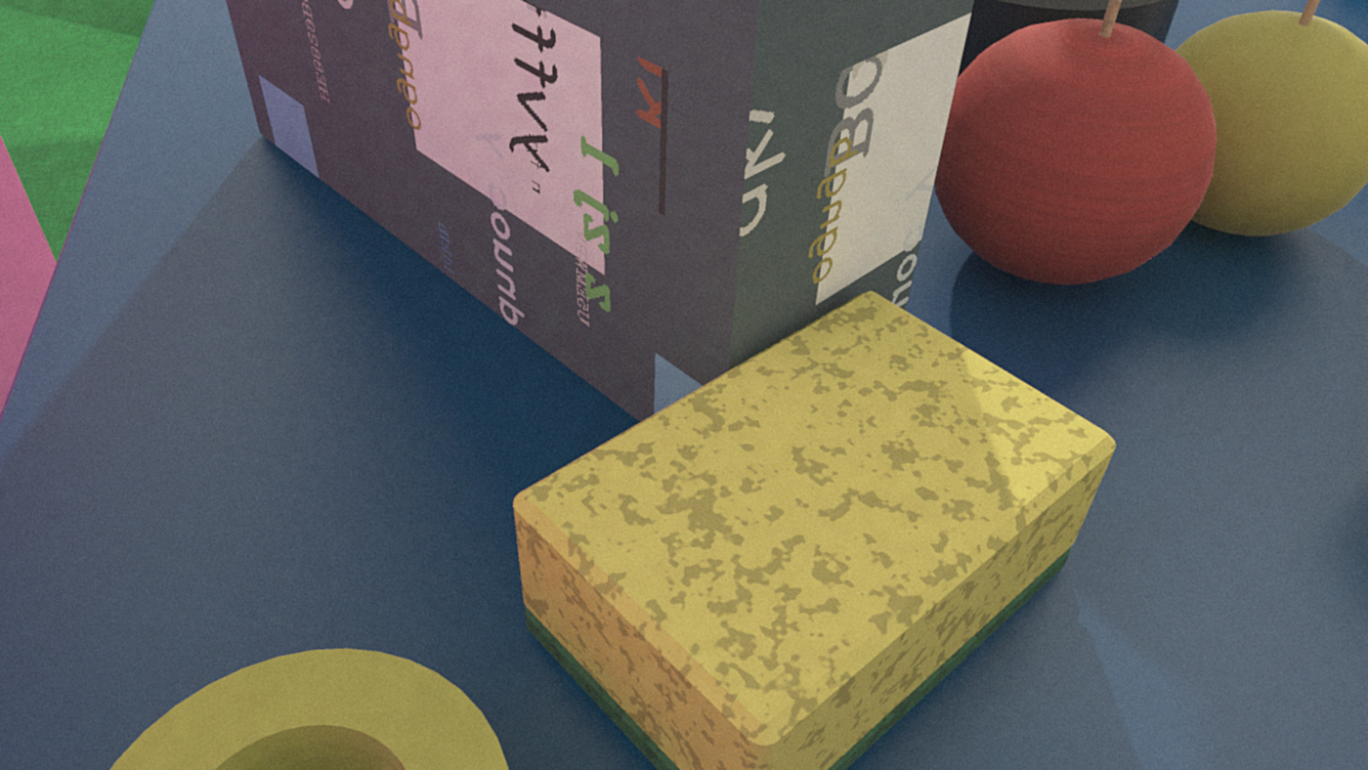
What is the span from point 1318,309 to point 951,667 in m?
0.160

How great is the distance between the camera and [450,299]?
0.259 m

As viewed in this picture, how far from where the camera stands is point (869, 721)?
16.3 centimetres

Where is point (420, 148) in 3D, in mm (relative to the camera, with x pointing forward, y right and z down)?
(244, -61, -55)

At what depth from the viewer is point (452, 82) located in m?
0.220

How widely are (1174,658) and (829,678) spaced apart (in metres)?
0.082

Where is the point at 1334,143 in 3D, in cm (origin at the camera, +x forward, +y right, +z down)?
(25.5, 15.7, -5.9)

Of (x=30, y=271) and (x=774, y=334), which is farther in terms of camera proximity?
(x=30, y=271)

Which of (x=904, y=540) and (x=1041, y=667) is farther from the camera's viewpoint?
(x=1041, y=667)

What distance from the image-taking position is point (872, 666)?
0.149m

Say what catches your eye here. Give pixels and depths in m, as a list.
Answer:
- sponge (804, 541): 0.160 m

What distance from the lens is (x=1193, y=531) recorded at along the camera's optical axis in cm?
21.1

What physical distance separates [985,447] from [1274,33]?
0.161 m

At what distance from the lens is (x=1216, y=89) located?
0.861 feet

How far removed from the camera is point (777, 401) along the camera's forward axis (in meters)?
0.183

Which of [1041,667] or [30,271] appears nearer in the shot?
[1041,667]

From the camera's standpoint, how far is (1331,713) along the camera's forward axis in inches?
7.11

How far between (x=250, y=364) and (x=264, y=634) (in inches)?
2.98
